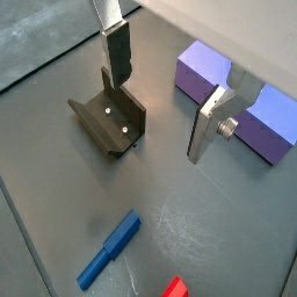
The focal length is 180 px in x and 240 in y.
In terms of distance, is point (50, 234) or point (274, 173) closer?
point (50, 234)

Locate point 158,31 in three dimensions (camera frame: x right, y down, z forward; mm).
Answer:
(36, -240, 496)

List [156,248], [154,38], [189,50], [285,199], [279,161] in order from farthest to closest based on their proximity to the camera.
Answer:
[154,38], [189,50], [279,161], [285,199], [156,248]

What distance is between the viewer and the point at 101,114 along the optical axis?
0.36 m

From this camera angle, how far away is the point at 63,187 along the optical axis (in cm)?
29.9

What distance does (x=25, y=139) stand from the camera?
0.34 meters

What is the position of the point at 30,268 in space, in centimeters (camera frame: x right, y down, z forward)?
(-15.1, 11.9, 23.6)

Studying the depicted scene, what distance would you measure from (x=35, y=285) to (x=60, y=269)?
1.23 inches

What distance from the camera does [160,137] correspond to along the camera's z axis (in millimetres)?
347

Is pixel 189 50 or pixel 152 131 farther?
pixel 189 50

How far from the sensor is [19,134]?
34.3cm

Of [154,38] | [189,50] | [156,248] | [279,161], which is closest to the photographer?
[156,248]

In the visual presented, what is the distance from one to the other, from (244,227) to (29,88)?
1.522ft

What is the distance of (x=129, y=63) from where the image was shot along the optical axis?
174 mm

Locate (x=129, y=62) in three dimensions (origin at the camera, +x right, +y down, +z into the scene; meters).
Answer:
(-0.015, -0.062, 0.173)

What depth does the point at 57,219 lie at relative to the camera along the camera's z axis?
0.28 meters

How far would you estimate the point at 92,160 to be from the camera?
1.056 ft

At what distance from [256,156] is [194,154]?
0.877ft

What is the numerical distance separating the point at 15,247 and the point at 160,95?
1.045 feet

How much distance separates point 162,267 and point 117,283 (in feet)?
0.21

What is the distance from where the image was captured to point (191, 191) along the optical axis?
301 millimetres

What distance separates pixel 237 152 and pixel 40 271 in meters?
0.35

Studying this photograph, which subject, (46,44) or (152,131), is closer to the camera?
(152,131)
